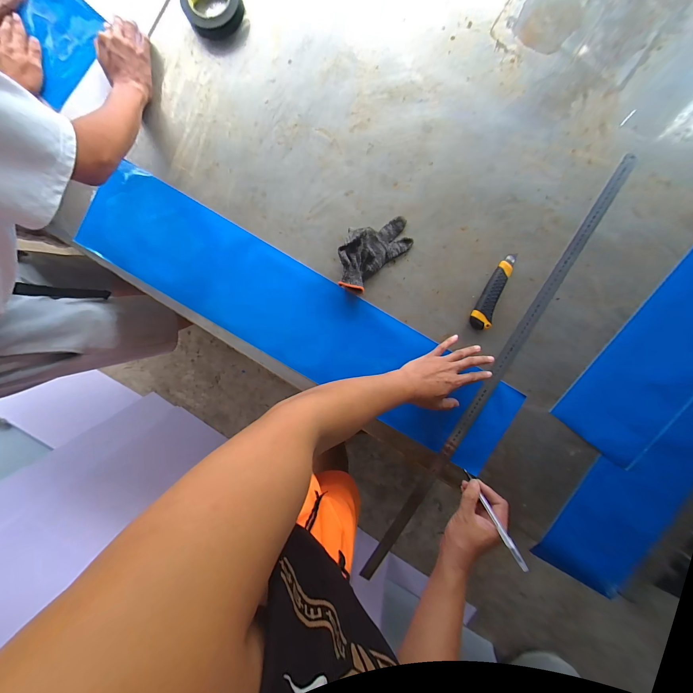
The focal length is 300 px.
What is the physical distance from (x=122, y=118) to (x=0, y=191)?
9.71 inches

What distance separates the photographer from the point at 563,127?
22.25 inches

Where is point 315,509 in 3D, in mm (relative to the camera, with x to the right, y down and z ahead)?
(-61, 322, 589)

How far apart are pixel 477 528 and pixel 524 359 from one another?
33.4 centimetres

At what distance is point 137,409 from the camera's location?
132.6cm

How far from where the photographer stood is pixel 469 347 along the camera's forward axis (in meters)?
0.569

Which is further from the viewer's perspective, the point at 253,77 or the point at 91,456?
the point at 91,456

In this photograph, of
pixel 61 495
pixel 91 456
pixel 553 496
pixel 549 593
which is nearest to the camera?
pixel 553 496

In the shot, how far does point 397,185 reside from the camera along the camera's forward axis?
0.587m

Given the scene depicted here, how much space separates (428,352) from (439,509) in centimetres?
113.4

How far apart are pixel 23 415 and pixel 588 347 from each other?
1774 mm

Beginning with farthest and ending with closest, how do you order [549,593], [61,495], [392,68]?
[549,593], [61,495], [392,68]

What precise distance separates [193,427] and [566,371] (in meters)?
1.373

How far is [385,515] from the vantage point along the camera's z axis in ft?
4.614

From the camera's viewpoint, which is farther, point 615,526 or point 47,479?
point 47,479

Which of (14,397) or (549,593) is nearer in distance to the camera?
(14,397)

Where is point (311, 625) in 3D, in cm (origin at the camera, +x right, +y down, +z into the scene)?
(-3.0, 23.6, 25.3)

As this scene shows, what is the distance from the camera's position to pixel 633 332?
0.518 meters

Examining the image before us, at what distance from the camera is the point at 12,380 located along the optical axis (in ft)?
1.812

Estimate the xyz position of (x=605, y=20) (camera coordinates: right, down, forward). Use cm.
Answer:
(46.4, -58.3, 53.5)

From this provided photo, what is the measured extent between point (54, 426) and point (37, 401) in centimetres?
13.2

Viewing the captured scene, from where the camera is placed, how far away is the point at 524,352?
1.983ft

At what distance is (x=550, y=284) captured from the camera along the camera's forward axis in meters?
0.592
